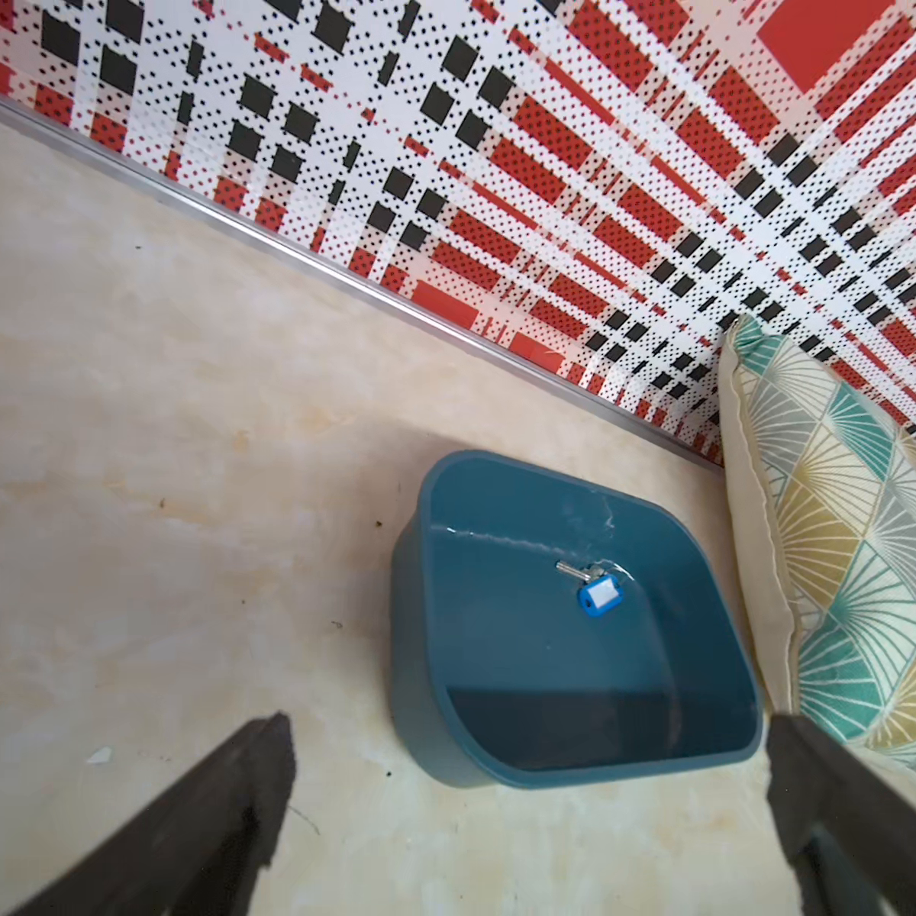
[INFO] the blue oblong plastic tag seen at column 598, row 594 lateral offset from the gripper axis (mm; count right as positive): 56
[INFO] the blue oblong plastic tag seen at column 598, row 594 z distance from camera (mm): 388
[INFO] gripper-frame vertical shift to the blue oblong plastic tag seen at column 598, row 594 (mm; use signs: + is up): -176
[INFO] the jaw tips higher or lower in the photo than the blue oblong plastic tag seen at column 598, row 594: lower
